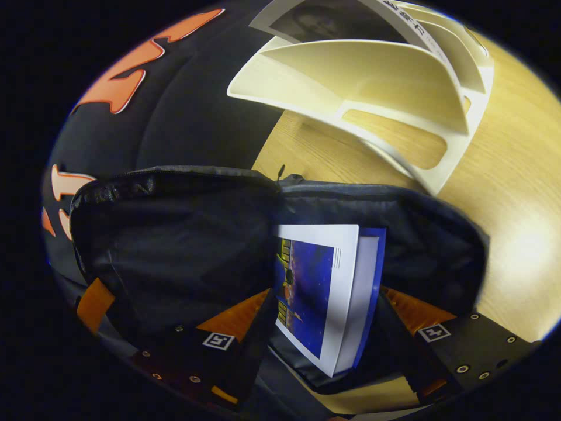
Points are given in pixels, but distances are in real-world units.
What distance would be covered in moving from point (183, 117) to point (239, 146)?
6.77 inches

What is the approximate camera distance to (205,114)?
34.8cm

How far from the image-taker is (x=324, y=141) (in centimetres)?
28.6

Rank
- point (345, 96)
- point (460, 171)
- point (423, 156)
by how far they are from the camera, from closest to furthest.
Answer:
point (460, 171) < point (423, 156) < point (345, 96)

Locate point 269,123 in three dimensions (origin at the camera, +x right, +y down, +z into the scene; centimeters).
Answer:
(-3.8, -25.4, 43.5)

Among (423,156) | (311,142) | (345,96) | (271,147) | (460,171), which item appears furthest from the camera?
(271,147)

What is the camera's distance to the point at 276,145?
1.346 ft

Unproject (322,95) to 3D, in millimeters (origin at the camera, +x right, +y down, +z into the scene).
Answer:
(58, -214, 246)

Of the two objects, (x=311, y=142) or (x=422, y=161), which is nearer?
(x=422, y=161)

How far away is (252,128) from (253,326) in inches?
17.95

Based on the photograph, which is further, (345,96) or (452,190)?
(345,96)

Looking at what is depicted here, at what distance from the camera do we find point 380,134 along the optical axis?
207 millimetres

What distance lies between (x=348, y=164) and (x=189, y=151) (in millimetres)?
347

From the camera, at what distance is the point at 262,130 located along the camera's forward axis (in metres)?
0.439

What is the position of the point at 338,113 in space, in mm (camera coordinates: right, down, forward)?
(91, -191, 269)

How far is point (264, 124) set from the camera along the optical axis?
431 mm

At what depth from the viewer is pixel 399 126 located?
7.19 inches

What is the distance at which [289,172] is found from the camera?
34.4 centimetres

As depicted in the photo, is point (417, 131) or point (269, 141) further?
point (269, 141)

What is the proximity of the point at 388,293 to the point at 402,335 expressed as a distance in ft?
0.176

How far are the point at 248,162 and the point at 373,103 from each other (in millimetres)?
344

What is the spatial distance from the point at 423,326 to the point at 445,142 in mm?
206

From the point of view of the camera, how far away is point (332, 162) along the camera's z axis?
0.264m
